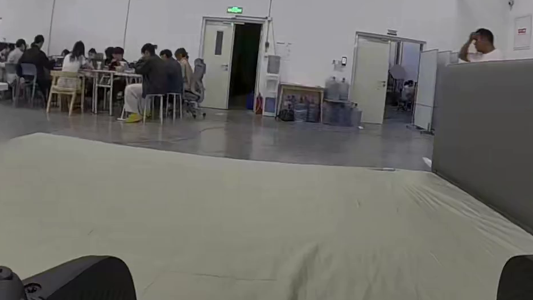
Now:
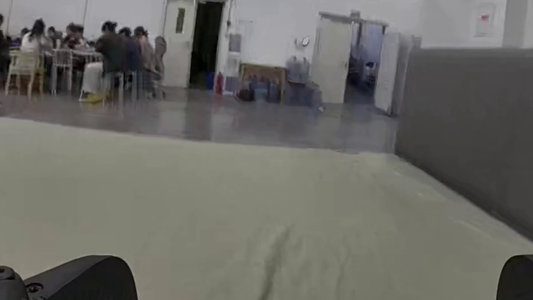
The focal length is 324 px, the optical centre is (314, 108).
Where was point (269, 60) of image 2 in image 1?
[308, 80]
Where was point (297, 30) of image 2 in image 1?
[335, 50]
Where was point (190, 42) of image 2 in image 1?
[229, 64]
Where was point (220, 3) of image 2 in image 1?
[258, 25]
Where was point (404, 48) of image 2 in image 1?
[442, 65]
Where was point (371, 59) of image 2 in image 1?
[410, 77]
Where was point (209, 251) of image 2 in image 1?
[235, 264]
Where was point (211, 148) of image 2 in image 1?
[244, 165]
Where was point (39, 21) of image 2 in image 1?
[80, 43]
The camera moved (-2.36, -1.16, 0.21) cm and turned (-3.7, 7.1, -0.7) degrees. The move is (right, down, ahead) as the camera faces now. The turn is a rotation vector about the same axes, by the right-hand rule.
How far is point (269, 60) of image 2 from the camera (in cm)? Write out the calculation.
Same point in image 1: (308, 80)
Lens distortion: small
With the camera's turn undone = (308, 80) rotated by (3.7, -7.1, 0.7) degrees = (268, 58)
Disparity in y = 58 - 60 = -2 px, too small to triangulate
Estimated depth ≈ 727.3 cm
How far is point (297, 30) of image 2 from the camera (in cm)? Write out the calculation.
Same point in image 1: (335, 50)
Lens distortion: small
With the camera's turn undone = (335, 50) rotated by (3.7, -7.1, 0.7) degrees = (296, 28)
Disparity in y = 28 - 30 = -2 px, too small to triangulate
Estimated depth ≈ 732.2 cm
